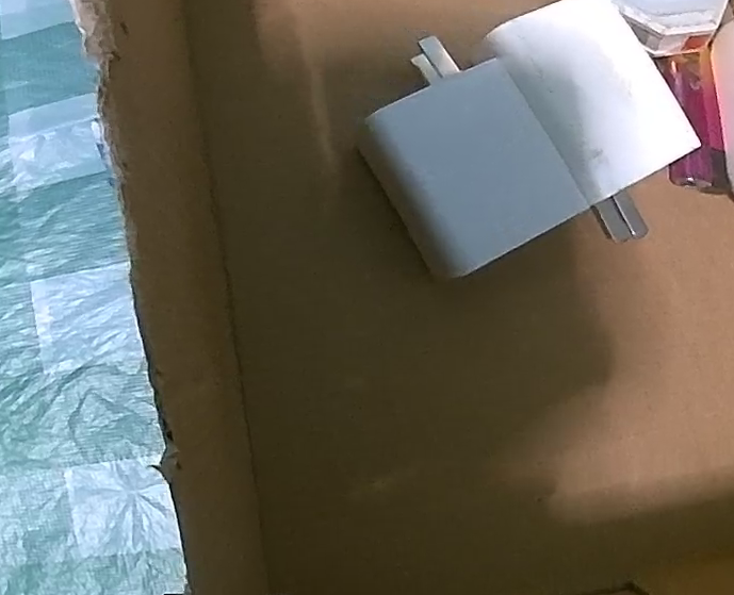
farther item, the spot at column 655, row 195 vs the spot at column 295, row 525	spot at column 655, row 195
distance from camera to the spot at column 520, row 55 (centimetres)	18
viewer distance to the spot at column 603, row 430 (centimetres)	21
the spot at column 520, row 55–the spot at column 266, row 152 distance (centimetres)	8
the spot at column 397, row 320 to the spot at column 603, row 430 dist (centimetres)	8
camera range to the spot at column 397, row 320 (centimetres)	20
